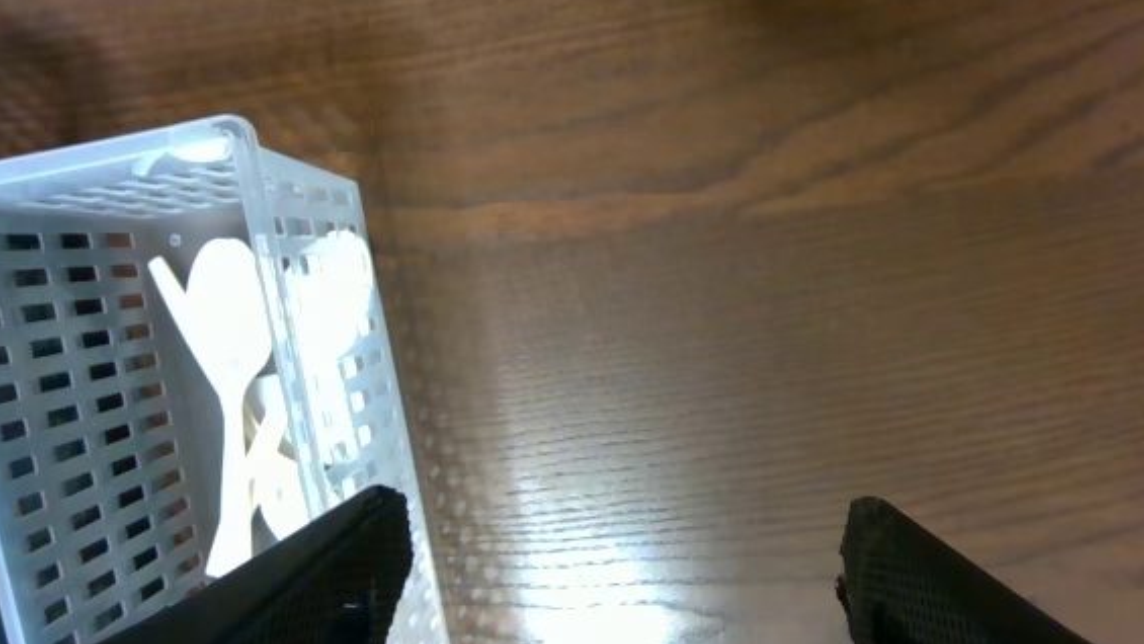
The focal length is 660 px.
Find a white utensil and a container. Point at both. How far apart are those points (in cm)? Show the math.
White utensil: at (219, 316), depth ≈ 27.7 cm
Container: at (98, 406), depth ≈ 26.7 cm
Gap across the image ≈ 5.7 cm
Depth gap = 27.7 - 26.7 = 1.0 cm
Straight-line distance = sqrt(gap across the image^2 + depth gap^2) = sqrt(5.7^2 + 1.0^2) = 5.8 cm
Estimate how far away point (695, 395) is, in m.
0.284
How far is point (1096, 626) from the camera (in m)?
0.279
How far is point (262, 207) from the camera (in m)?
0.202
